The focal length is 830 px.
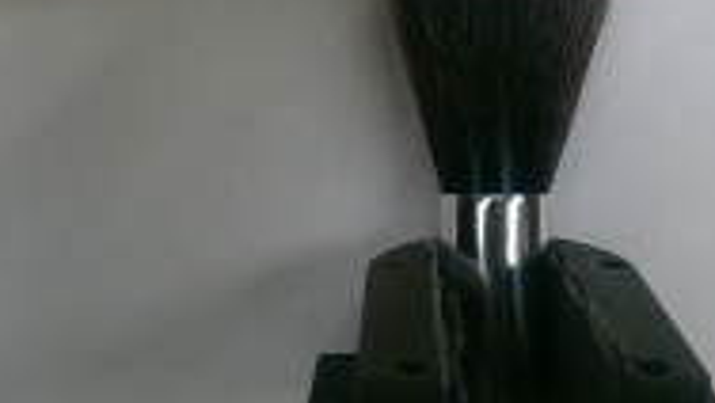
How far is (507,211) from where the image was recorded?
0.09 meters

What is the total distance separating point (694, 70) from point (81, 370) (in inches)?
3.64

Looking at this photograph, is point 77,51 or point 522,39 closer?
point 522,39

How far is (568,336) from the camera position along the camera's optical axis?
81 mm

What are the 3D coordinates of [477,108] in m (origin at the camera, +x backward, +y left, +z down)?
(-0.083, -0.012, -0.009)

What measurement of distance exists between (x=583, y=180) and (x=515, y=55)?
0.118 feet

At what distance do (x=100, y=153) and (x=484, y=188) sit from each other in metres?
0.05

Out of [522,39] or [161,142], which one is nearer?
[522,39]

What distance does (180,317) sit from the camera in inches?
4.41

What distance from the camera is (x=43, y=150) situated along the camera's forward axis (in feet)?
0.36

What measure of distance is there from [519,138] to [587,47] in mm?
14

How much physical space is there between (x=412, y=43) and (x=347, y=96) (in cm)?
2.7

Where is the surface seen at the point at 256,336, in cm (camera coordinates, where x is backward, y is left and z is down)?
(-11.2, 1.3, 1.8)

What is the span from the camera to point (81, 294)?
0.366 feet

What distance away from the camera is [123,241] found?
0.11 meters

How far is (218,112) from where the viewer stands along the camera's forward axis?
111mm

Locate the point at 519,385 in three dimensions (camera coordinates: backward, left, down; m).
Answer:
(-0.087, -0.017, 0.020)

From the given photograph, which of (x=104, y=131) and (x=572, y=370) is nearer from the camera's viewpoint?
(x=572, y=370)

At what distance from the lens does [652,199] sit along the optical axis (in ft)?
0.37

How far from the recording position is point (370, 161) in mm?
112

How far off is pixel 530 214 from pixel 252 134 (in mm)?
41
